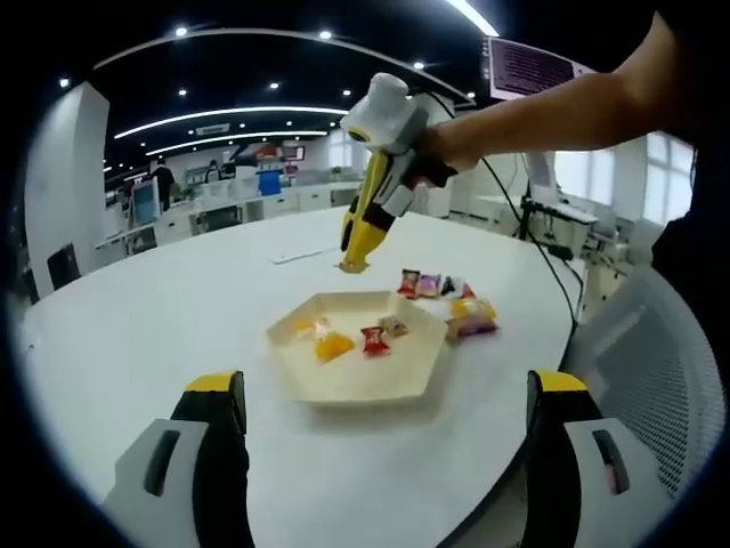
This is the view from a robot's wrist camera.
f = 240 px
1. What is the distance between the camera and the pale strip at (314, 250), in m?
about 0.634 metres
2. Range to the orange snack packet at (353, 266), in m?
about 0.269 metres
3. what depth is the cream hexagonal tray at (342, 381) at
Give it in m.
about 0.239 metres
4. What's the distance to the spot at (205, 259) from the camera position, in m?
about 0.581 metres
5. What's the straight distance from the cream hexagonal tray at (342, 381) over to the orange snack packet at (353, 266), in m?
about 0.128 metres
6. Please report the distance between the lens and the red pack at (371, 339). Give it in m.
about 0.287 metres
